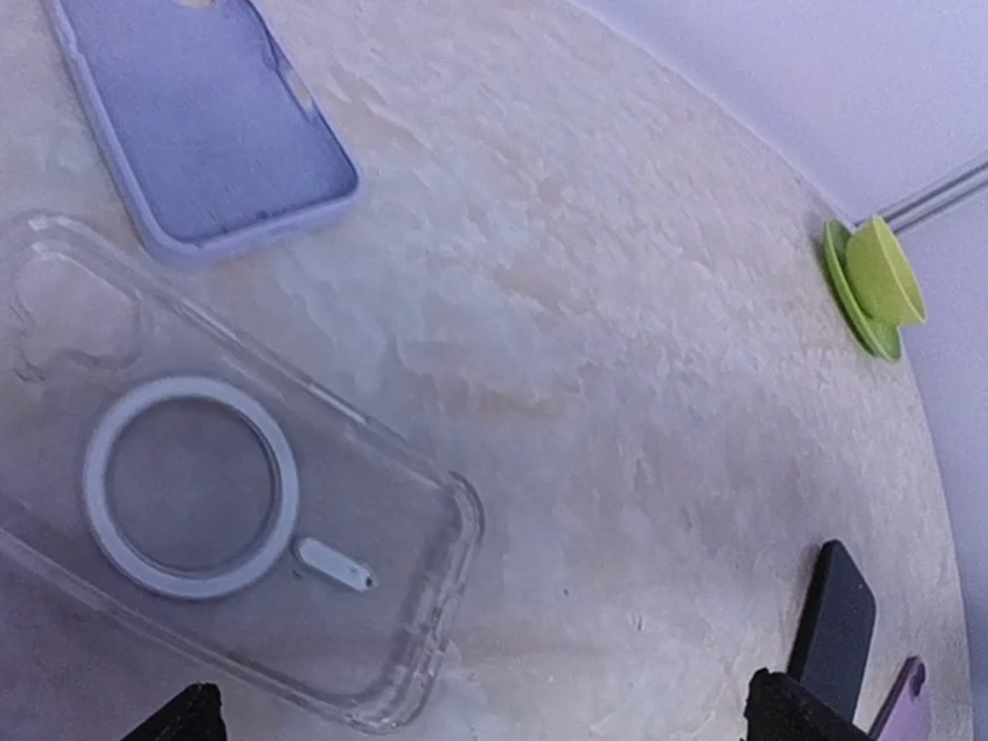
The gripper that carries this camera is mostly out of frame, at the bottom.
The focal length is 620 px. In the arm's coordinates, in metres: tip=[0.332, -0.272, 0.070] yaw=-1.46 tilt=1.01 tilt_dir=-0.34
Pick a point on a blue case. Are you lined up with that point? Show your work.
Blue case: pixel (226, 162)
Where the gripper would land if lowered vertically: (340, 701)
Offset right in the image ~ -0.054 m
Offset up in the image ~ 0.150 m
Image right, in the arm's axes = (cos(yaw), sin(yaw)) = (cos(-1.46), sin(-1.46)) = (0.111, -0.994)
Image up, in the arm's axes = (-sin(yaw), cos(yaw)) = (0.994, 0.111)
Move = offset right * image right + offset up * image up = -0.054 * (0.111, -0.994) + 0.150 * (0.994, 0.111) = (0.143, 0.070) m
New position = tip + move = (0.332, -0.272) + (0.143, 0.070) = (0.475, -0.202) m
Length of the move = sqrt(0.143**2 + 0.070**2) = 0.159 m
Lined up (within 0.02 m)? 0.159 >= 0.02, so no
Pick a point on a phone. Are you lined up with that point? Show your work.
Phone: pixel (837, 614)
Where the gripper would land if lowered vertically: (340, 701)
Offset right in the image ~ 0.268 m
Offset up in the image ~ 0.021 m
Image right, in the arm's axes = (cos(yaw), sin(yaw)) = (cos(-1.46), sin(-1.46)) = (0.111, -0.994)
Image up, in the arm's axes = (-sin(yaw), cos(yaw)) = (0.994, 0.111)
Move = offset right * image right + offset up * image up = 0.268 * (0.111, -0.994) + 0.021 * (0.994, 0.111) = (0.051, -0.264) m
New position = tip + move = (0.332, -0.272) + (0.051, -0.264) = (0.383, -0.536) m
Length of the move = sqrt(0.051**2 + (-0.264)**2) = 0.269 m
Lined up (within 0.02 m)? 0.269 >= 0.02, so no
